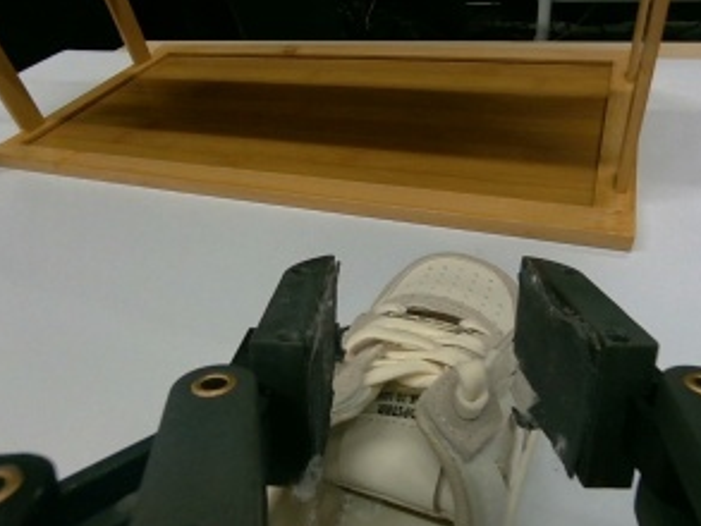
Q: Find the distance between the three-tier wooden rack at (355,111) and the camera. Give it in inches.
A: 15.1 inches
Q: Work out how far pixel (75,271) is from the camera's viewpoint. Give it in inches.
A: 11.8 inches
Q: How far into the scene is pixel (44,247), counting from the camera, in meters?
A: 0.322 meters
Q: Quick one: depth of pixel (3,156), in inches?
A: 16.1 inches
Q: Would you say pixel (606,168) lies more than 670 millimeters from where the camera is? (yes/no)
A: No
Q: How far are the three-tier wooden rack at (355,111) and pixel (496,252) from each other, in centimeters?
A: 17.9 centimeters
